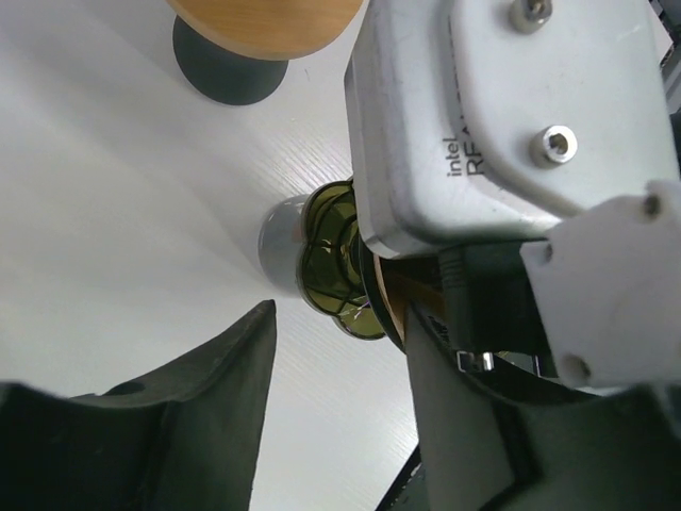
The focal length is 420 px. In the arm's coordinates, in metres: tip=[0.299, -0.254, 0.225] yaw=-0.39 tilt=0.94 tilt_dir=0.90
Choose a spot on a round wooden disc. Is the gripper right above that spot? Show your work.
Round wooden disc: at (256, 29)
Going straight down, the gripper lands at: (338, 308)
Error right in the image ~ -0.018 m
Error up in the image ~ 0.135 m
Image right, in the arm's axes = (cos(yaw), sin(yaw)) = (cos(-0.39), sin(-0.39)) = (0.925, -0.380)
Image up, in the arm's axes = (-sin(yaw), cos(yaw)) = (0.380, 0.925)
Move = error right * image right + error up * image up = -0.018 * (0.925, -0.380) + 0.135 * (0.380, 0.925) = (0.035, 0.132) m
Goal = tip + move = (0.299, -0.254) + (0.035, 0.132) = (0.334, -0.122) m
Length of the move = sqrt(0.035**2 + 0.132**2) = 0.137 m
Lined up (within 0.02 m)? 0.137 >= 0.02, so no
